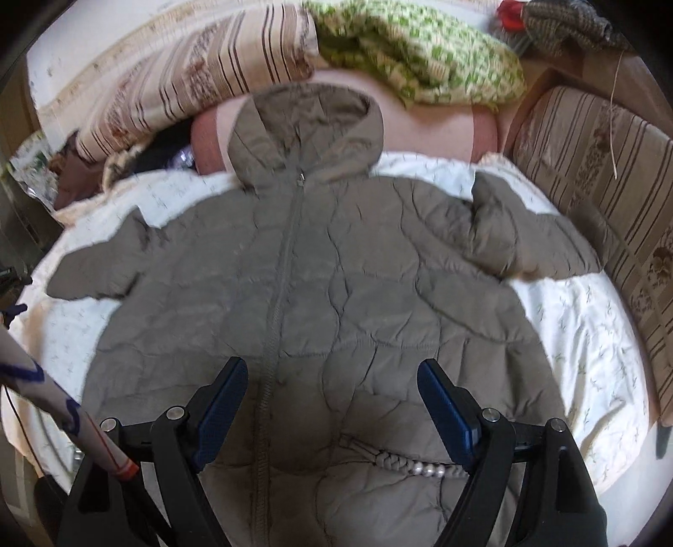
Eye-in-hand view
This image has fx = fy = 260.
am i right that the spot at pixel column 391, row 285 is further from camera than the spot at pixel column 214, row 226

No

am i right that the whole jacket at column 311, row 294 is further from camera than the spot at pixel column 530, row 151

No

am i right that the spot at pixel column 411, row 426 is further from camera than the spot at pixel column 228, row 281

No

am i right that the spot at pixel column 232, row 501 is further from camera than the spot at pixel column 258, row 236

No

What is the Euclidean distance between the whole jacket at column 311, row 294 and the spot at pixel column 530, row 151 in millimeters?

Approximately 655 millimeters

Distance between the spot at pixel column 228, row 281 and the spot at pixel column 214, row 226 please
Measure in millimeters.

Approximately 122 millimeters

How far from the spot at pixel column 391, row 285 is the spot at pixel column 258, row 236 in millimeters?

Approximately 188 millimeters

